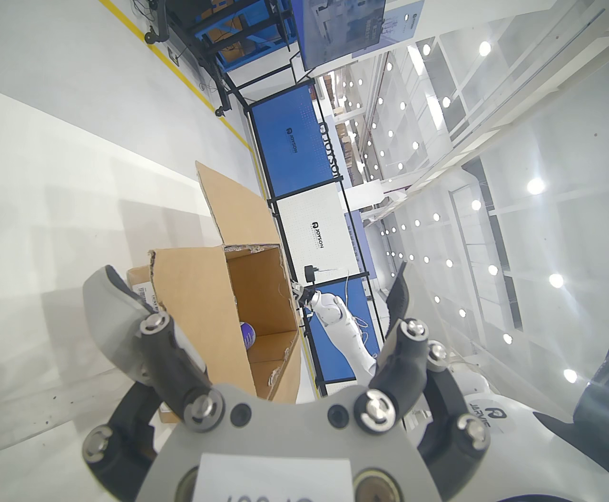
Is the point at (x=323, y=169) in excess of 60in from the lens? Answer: Yes.
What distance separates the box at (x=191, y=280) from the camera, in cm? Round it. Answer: 21cm.
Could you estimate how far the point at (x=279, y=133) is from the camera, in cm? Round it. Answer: 331cm.
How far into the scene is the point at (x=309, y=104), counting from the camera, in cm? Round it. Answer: 320cm.
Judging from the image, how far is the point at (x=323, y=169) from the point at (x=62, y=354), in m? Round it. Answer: 3.31m.
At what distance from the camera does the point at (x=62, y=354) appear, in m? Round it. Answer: 0.21m.
